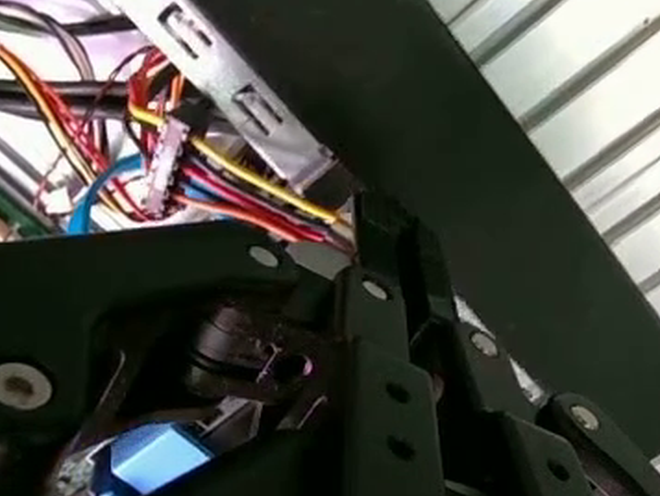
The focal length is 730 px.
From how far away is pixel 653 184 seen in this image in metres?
0.37

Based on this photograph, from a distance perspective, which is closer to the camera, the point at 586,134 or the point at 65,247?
the point at 65,247

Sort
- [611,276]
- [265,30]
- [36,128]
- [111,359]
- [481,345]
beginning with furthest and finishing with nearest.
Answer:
1. [36,128]
2. [611,276]
3. [265,30]
4. [481,345]
5. [111,359]

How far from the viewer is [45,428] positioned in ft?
0.22

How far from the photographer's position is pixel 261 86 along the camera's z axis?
0.16 metres

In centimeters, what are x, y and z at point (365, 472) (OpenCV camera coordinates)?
(0.4, 2.4, 7.6)

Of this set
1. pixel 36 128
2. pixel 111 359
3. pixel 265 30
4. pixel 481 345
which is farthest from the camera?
pixel 36 128

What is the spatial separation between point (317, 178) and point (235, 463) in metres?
0.10

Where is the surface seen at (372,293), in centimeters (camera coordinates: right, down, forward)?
(0.7, 0.8, 12.3)

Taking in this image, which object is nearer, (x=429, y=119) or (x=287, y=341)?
(x=287, y=341)

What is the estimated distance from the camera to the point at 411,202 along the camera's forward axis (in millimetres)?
174

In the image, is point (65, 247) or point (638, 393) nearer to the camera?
point (65, 247)

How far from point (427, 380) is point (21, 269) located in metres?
0.05

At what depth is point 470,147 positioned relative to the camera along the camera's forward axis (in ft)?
0.55

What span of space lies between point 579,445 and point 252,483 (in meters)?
0.06

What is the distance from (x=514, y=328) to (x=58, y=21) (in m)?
0.22

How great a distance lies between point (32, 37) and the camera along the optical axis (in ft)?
1.00

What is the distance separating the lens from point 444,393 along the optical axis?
0.12 meters

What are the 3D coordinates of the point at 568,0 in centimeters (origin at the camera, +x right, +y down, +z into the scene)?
(10.5, -10.8, 32.8)

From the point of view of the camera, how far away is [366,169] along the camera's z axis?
169 mm

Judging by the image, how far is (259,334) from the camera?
11.0 centimetres

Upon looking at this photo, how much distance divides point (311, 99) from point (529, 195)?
0.185 ft

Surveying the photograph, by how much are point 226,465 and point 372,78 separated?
0.10 metres
